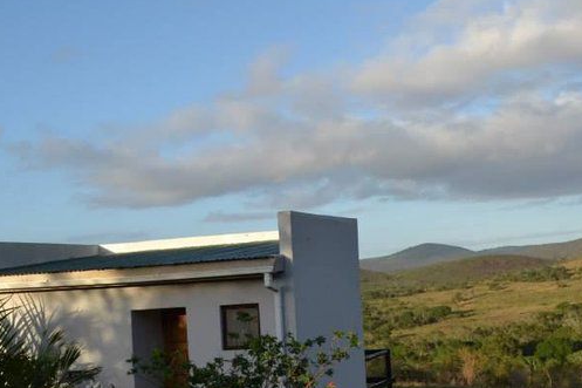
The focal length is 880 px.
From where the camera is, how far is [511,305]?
50777 millimetres

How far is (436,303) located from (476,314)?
11033 mm

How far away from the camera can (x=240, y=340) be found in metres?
13.0

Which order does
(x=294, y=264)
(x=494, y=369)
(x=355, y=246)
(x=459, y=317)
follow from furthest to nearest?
(x=459, y=317), (x=494, y=369), (x=355, y=246), (x=294, y=264)

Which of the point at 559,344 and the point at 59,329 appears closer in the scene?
the point at 59,329

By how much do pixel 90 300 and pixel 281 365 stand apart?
16.9 feet

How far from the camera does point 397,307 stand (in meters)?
56.2

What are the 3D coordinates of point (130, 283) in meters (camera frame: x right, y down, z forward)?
(-2.41, 1.34, 13.42)

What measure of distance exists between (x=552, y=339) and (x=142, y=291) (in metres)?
20.3

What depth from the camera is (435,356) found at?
31.1m

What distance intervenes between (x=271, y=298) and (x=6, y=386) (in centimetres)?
429

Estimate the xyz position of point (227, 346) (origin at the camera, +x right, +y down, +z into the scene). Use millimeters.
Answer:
(-924, 2236, 13034)

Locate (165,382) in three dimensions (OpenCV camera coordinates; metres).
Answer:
(-1.37, 2.07, 9.78)

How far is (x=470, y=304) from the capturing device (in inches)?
2168

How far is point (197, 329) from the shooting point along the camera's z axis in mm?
13242

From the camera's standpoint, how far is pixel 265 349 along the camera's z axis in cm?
996

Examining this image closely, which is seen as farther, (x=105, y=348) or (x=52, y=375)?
(x=105, y=348)

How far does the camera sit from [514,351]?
31071mm

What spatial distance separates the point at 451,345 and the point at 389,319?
1612cm

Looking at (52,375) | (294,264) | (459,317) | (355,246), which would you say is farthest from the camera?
(459,317)

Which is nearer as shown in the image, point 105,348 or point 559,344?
point 105,348

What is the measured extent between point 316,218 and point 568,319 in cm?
2793

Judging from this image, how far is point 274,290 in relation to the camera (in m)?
12.4
